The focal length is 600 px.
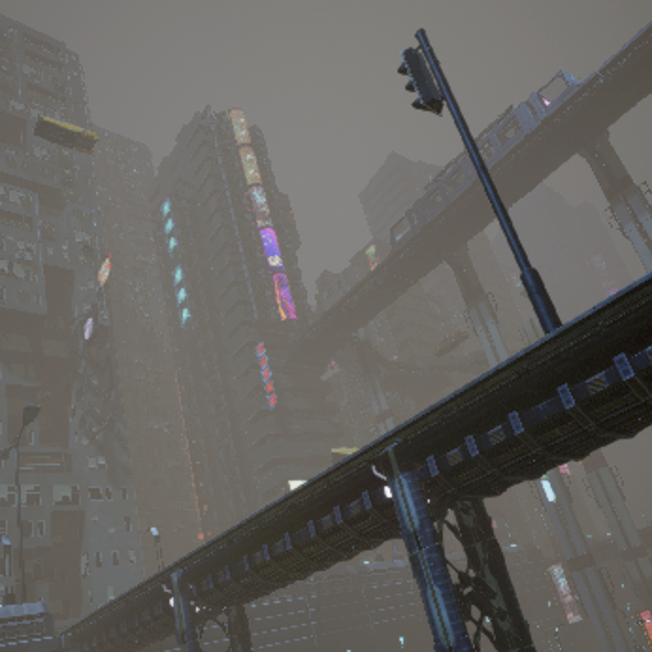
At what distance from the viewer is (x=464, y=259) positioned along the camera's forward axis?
63090mm

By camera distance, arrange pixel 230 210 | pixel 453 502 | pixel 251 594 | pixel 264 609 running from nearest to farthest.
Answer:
pixel 453 502 < pixel 251 594 < pixel 264 609 < pixel 230 210

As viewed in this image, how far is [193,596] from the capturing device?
23.6 metres

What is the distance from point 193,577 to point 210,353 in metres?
56.3

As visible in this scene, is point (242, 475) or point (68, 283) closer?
point (68, 283)

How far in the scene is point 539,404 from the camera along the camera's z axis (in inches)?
544

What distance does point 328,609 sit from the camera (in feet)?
144

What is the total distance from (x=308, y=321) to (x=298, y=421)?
14.5m

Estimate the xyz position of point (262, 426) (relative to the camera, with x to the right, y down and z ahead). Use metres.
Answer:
(-7.09, 11.58, 66.79)

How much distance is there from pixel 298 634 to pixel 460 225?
129ft

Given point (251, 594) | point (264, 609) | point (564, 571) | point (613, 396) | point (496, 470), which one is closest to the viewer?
point (613, 396)

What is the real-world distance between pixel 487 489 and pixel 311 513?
581 centimetres

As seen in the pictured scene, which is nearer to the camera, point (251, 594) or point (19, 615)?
point (251, 594)

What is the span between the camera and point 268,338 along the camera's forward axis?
74.5 meters

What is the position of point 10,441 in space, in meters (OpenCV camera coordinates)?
(-27.87, 10.38, 51.89)

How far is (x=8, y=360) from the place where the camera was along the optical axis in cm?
5458

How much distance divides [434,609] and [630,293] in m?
8.88

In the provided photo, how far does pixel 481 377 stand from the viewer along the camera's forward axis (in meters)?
14.2

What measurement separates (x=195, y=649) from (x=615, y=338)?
65.6 feet

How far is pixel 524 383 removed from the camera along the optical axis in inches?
547

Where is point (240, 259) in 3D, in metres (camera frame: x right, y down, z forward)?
(-11.02, -8.08, 79.40)

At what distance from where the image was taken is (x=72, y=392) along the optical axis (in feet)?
188

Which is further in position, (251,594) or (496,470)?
(251,594)
